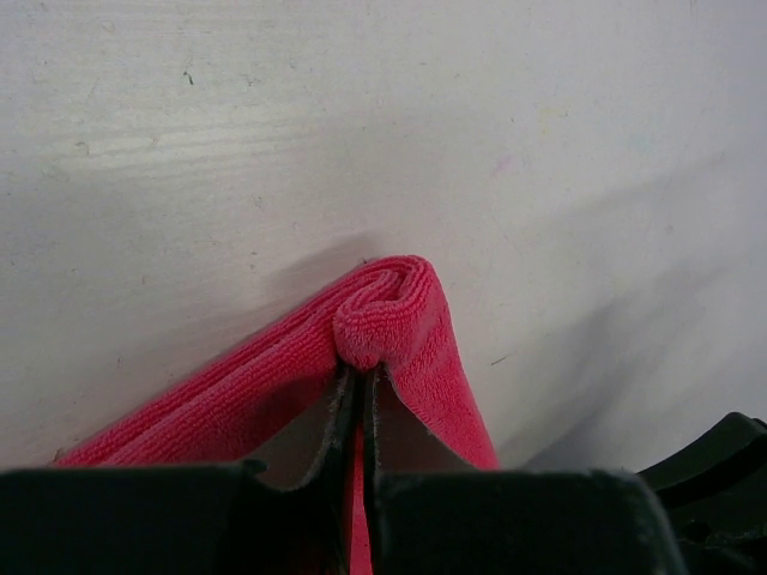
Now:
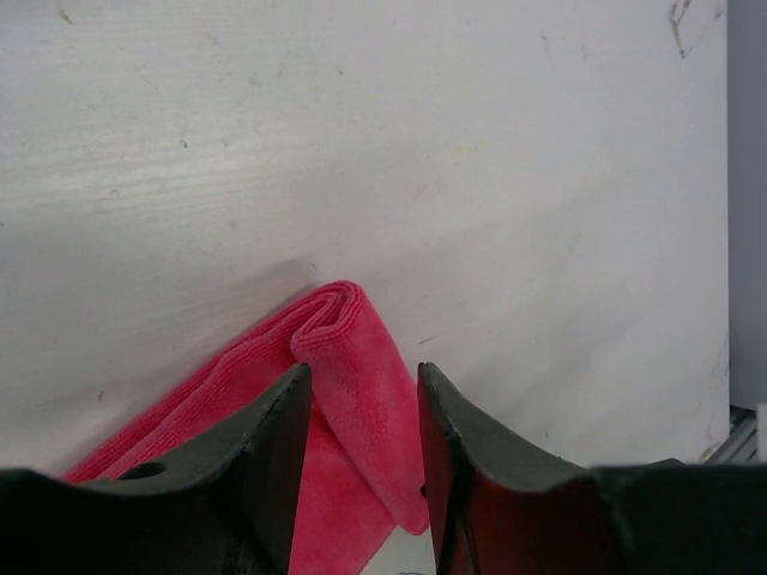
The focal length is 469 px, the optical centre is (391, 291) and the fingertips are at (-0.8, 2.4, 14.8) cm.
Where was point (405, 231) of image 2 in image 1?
[480, 218]
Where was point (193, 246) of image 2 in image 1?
[201, 231]
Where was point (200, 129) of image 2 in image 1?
[213, 58]
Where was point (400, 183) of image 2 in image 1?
[477, 154]
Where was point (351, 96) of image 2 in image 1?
[421, 28]
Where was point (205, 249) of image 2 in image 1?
[218, 237]
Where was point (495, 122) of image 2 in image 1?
[590, 80]
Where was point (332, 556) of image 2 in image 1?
out of view
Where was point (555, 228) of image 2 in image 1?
[648, 219]
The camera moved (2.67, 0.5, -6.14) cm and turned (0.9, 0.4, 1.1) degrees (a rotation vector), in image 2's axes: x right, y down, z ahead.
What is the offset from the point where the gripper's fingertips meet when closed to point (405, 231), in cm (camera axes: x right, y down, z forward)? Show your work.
In image 1: (480, 218)
Lens distortion: small
Corrected for the turn = (480, 218) rotated by (-0.9, -0.4, -1.1) degrees = (475, 224)
Shift in x = 475 - 405 = 70 px
Pixels from centre = 475 - 391 = 84 px
Depth = (focal length * move right - pixels from centre * move ahead) / shift = (469 * 2.67 - 84 * (-6.14)) / 70 = (1252.23 - (-515.76)) / 70 = 1767.99 / 70 = 25.3 cm
Right of the camera = (x - centre x) * depth / focal length = (405 - 391) * 25.3 / 469 = 0.8 cm
Down from the camera = (y - centre y) * depth / focal length = (231 - 291) * 25.3 / 469 = -3.2 cm
From the fingertips = (right, down, depth) - fingertips = (0.8, -3.2, 25.3) - (-0.8, 2.4, 14.8) = (1.6, -5.6, 10.5) cm
Would closing now pinch that exact spot? no
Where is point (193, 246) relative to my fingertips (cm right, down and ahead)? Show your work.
In image 1: (201, 231)
Lens distortion: small
Corrected for the turn = (201, 231) rotated by (-0.9, -0.4, -1.1) degrees = (196, 242)
Shift in y = 242 - 246 = -4 px, too small to triangulate
Estimated depth ≈ 19.3 cm
Right of the camera = (x - centre x) * depth / focal length = (193 - 391) * 19.3 / 469 = -8.1 cm
Down from the camera = (y - centre y) * depth / focal length = (246 - 291) * 19.3 / 469 = -1.9 cm
From the fingertips = (right, down, depth) - fingertips = (-8.1, -1.9, 19.3) - (-0.8, 2.4, 14.8) = (-7.3, -4.3, 4.5) cm
Would closing now pinch that exact spot? no
